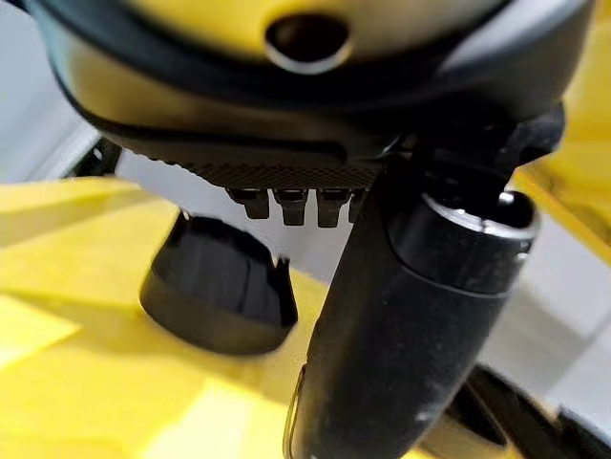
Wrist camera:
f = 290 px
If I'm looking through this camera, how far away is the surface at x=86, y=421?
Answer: Around 13.4 cm.
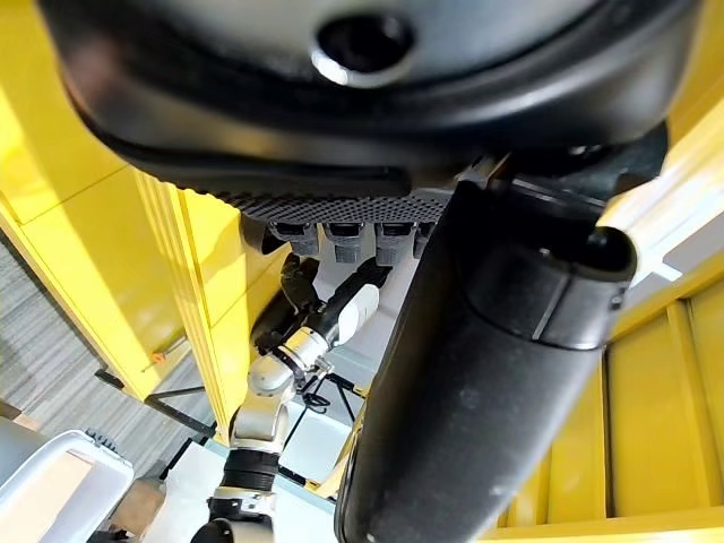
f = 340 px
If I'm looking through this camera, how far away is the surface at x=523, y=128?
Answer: Around 4.7 cm.
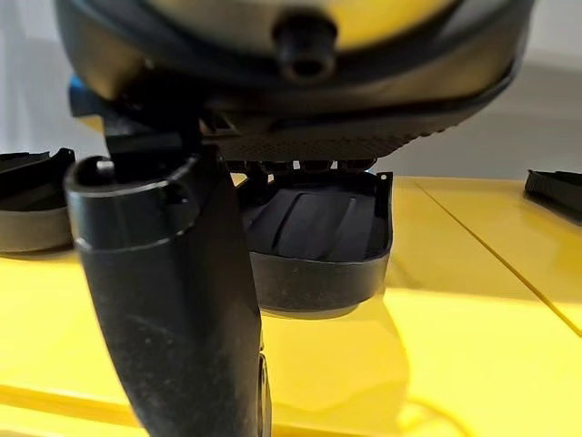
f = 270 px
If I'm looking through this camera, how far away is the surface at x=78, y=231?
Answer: Around 4.9 cm.
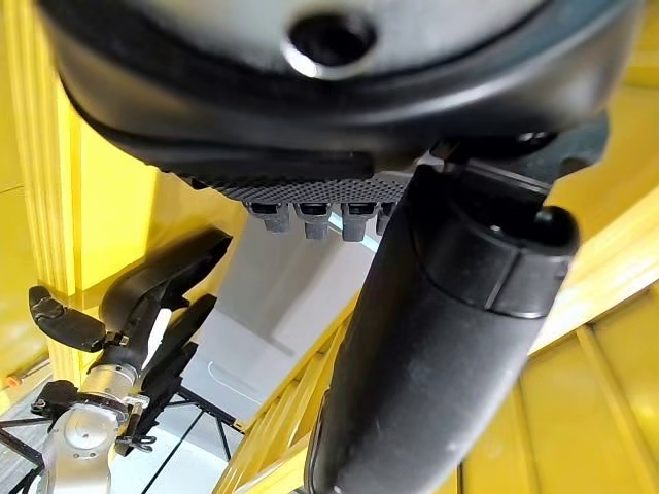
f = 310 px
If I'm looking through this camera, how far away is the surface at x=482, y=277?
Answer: Around 5.6 cm.
